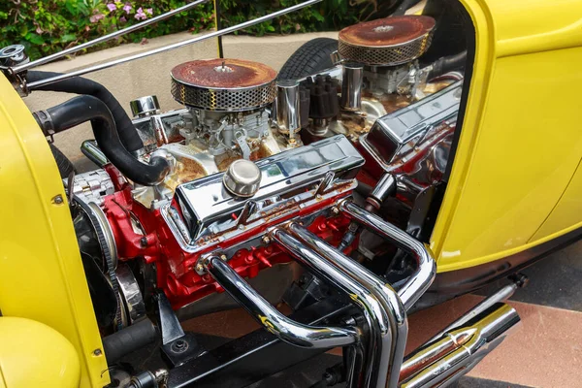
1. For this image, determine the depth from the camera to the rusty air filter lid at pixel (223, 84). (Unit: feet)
Somewhere near 6.3 feet.
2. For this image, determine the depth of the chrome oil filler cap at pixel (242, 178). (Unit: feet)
Somewhere near 5.9 feet.
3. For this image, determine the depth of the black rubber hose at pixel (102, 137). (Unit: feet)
Somewhere near 5.9 feet.
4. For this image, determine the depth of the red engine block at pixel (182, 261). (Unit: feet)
Somewhere near 6.1 feet.
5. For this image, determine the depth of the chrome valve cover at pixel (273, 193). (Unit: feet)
Somewhere near 6.2 feet.
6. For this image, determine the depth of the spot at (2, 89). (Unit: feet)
Somewhere near 5.2 feet.
